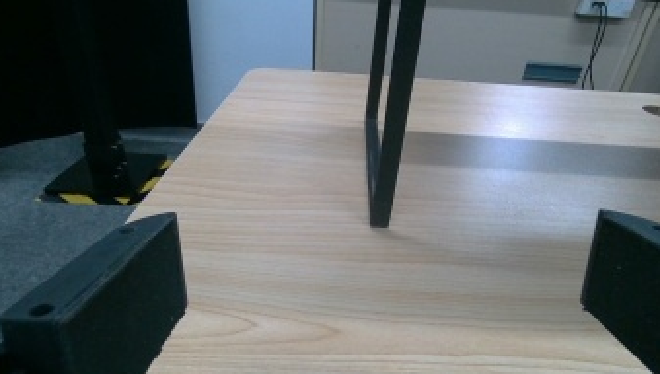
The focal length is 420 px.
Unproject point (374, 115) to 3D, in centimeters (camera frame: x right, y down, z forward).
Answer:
(4.7, -7.4, 44.3)

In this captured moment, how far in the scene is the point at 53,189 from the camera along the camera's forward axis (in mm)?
1366

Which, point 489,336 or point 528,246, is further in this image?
point 528,246

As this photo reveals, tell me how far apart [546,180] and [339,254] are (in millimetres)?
214

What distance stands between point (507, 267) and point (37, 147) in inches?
74.87

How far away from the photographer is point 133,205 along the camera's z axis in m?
1.353

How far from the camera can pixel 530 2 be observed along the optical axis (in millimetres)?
1470

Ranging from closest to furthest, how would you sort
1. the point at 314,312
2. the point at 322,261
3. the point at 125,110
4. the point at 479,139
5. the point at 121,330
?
1. the point at 121,330
2. the point at 314,312
3. the point at 322,261
4. the point at 479,139
5. the point at 125,110

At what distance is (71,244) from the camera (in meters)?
1.159

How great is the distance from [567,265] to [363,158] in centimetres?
18.1

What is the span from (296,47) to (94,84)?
2.225 feet

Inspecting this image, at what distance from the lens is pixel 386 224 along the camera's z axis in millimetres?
274

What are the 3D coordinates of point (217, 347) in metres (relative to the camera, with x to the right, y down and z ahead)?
(-0.050, 0.071, 0.185)

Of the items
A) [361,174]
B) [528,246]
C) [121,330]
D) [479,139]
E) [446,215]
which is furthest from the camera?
[479,139]

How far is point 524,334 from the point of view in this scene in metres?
0.202

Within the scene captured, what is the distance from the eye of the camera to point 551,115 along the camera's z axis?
51.8 centimetres

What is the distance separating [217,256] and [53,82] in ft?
5.597

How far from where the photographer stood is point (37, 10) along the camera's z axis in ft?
4.706

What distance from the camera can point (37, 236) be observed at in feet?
3.874

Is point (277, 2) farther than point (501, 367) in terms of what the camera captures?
Yes

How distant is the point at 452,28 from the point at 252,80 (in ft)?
3.878

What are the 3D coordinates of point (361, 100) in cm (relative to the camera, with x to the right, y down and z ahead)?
(3.9, -10.7, 52.4)

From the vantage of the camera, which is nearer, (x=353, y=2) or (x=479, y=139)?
(x=479, y=139)
